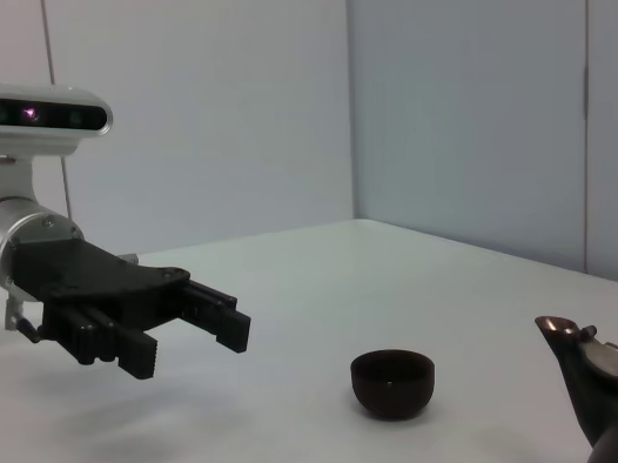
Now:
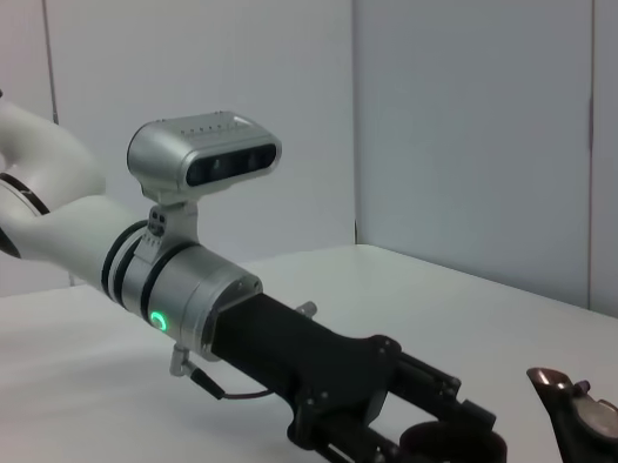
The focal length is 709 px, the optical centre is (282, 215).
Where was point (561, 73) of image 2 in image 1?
[553, 41]
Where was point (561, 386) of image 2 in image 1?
[568, 331]
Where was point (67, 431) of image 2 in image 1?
[83, 398]
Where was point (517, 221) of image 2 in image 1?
[512, 189]
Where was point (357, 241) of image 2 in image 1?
[355, 216]
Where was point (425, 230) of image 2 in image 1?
[421, 202]
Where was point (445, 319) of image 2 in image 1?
[444, 285]
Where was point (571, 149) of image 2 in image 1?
[564, 116]
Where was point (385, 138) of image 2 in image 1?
[380, 112]
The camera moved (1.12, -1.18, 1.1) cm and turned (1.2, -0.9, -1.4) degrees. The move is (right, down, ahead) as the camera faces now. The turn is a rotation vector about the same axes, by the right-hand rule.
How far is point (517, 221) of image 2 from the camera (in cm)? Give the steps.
In image 1: (512, 189)
Lens distortion: small
With the camera's turn undone = (512, 189) rotated by (-1.2, 0.9, 1.4) degrees = (525, 210)
Disparity in y = 210 - 221 = -11 px
Pixels from centre = 210 - 215 = -5 px
Depth = (focal length * move down - pixels from centre * move ahead) / disparity = (709 * (-1.18) - (-5) * 1.1) / (-11) = (-836.62 - (-5.5)) / (-11) = -831.12 / (-11) = 75.6 cm
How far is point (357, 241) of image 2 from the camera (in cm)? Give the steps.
In image 1: (355, 216)
Lens distortion: small
With the camera's turn undone = (355, 216) rotated by (-1.2, 0.9, 1.4) degrees = (366, 233)
Disparity in x = 366 - 357 = 9 px, too small to triangulate
Depth by eye ~ 102.3 cm
